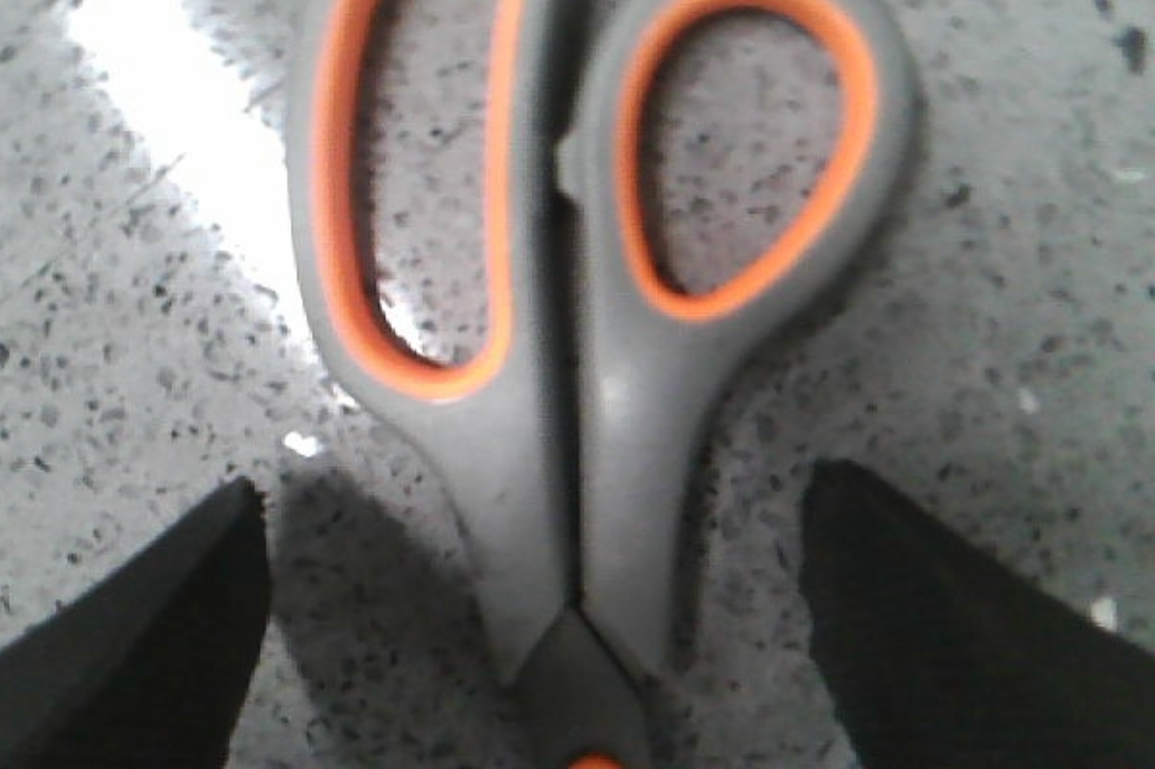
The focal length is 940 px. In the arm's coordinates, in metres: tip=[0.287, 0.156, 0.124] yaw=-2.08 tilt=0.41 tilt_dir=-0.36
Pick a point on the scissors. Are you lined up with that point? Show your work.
Scissors: at (562, 461)
Where the gripper would land: (551, 540)
Error right in the image ≈ 0.002 m
Error up in the image ≈ 0.009 m
Image right, in the arm's axes = (cos(yaw), sin(yaw)) = (cos(-2.08), sin(-2.08)) = (-0.487, -0.873)
Image up, in the arm's axes = (-sin(yaw), cos(yaw)) = (0.873, -0.487)
Move = error right × image right + error up × image up = 0.002 × (-0.487, -0.873) + 0.009 × (0.873, -0.487) = (0.007, -0.006) m
Goal = tip + move = (0.287, 0.156) + (0.007, -0.006) = (0.294, 0.150) m
Distance to move = √(0.007² + (-0.006)²) = 0.009 m
Lined up (within 0.02 m)? 0.009 < 0.02, so yes
